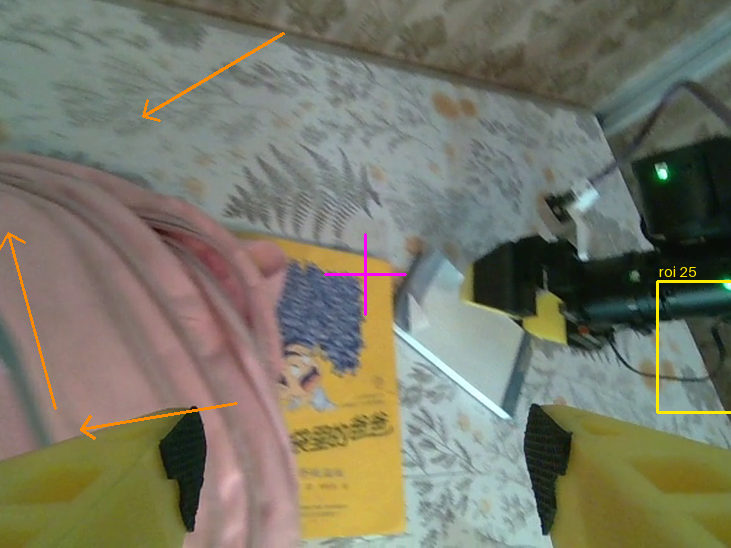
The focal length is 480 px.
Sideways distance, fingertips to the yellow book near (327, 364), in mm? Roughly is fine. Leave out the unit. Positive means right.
-24
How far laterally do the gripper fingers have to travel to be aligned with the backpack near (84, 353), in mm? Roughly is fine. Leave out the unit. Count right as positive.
-116
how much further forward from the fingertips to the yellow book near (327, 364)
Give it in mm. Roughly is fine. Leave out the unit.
217
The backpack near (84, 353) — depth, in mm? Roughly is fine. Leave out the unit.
198
